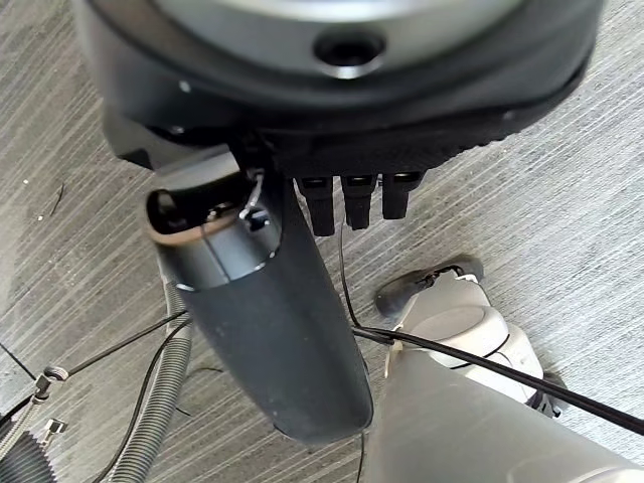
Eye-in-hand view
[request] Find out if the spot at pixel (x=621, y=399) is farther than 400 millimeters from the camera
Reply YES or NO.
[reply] YES
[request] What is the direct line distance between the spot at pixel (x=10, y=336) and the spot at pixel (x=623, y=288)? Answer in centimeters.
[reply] Straight line: 140.8 centimeters.
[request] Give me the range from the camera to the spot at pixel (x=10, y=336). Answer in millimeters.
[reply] Close to 817 millimeters.
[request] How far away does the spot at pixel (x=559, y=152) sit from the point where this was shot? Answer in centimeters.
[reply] The depth is 49.8 centimeters.
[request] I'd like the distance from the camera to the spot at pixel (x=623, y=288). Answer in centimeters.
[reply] It's 50.1 centimeters away.
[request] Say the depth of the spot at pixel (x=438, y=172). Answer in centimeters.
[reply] The camera is 53.6 centimeters from the spot at pixel (x=438, y=172).
